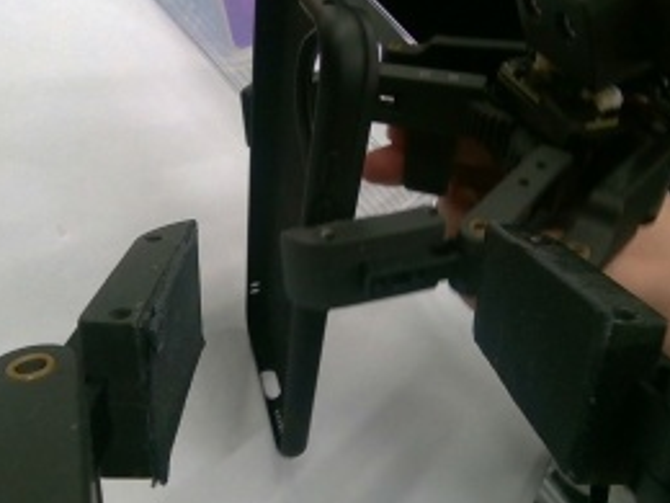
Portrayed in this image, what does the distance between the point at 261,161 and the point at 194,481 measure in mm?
125

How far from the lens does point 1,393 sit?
0.059m

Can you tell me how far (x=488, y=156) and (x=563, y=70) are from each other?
4.2 cm

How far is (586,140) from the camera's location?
165mm

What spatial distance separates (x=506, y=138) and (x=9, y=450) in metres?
0.172

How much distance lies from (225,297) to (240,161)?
0.329ft

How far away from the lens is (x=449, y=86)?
0.195 metres

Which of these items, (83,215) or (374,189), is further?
(374,189)

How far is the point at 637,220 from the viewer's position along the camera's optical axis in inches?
6.59

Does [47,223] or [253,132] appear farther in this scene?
[47,223]

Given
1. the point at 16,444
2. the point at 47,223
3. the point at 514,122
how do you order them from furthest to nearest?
the point at 47,223
the point at 514,122
the point at 16,444

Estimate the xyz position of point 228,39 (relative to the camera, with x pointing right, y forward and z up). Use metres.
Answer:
(-0.077, 0.398, 0.152)

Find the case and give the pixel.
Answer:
(305, 181)

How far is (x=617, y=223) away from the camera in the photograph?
0.512 ft

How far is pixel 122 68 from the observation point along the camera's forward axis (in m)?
0.320

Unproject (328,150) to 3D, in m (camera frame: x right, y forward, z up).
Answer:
(-0.002, 0.135, 0.024)

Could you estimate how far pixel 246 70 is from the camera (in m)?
0.387

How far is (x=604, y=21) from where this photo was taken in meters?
0.147
